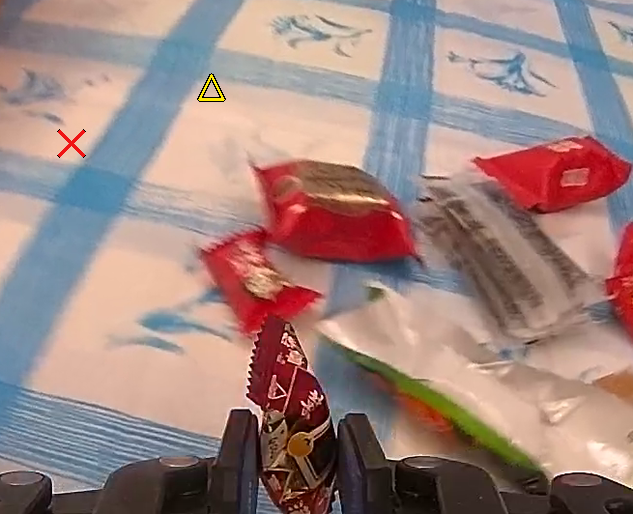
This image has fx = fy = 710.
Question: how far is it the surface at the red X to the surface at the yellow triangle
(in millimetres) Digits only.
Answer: 79

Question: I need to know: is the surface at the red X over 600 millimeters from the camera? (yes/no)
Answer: No.

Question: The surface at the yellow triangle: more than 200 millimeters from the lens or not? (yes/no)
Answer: Yes.

